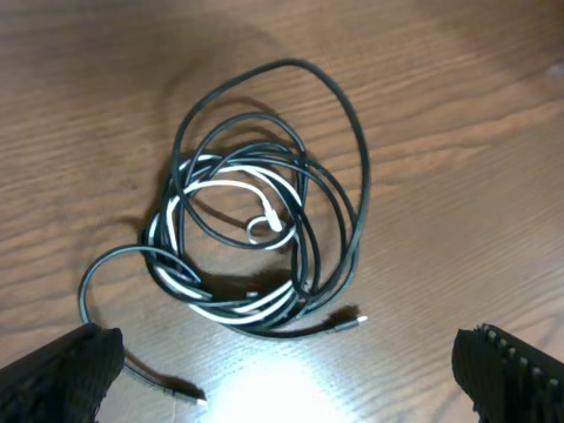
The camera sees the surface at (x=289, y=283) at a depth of 27.5 cm.
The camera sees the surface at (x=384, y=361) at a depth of 31.7 cm.
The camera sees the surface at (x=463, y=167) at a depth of 34.3 cm.
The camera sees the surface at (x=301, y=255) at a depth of 29.1 cm.
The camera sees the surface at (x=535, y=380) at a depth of 6.9 cm.
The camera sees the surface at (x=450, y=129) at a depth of 34.1 cm.
